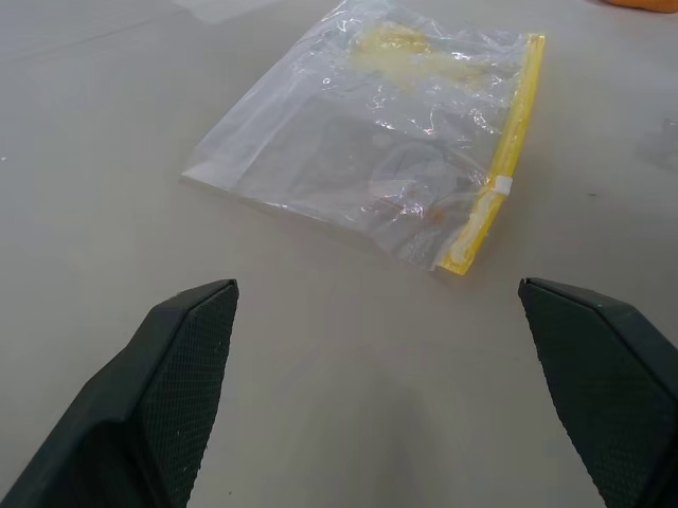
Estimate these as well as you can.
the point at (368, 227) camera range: 17.5 cm
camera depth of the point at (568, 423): 8.0 cm
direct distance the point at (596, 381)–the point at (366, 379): 7.0 cm
